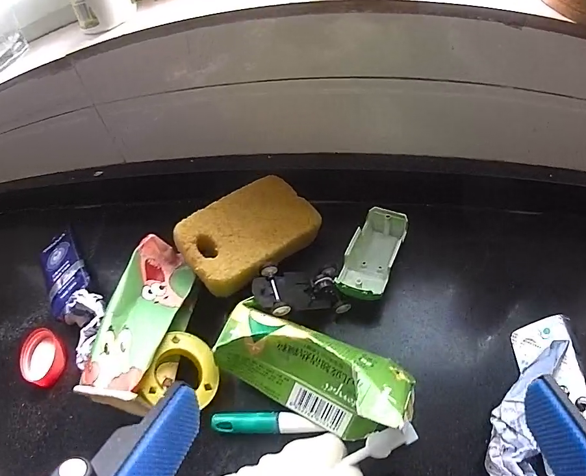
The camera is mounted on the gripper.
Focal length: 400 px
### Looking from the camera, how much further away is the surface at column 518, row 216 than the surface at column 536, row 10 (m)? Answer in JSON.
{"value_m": 0.116}

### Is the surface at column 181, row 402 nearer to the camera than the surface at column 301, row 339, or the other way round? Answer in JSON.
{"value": "surface at column 181, row 402"}

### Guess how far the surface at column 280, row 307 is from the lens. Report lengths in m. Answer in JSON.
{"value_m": 0.256}

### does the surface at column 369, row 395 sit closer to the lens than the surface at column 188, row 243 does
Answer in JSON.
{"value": true}

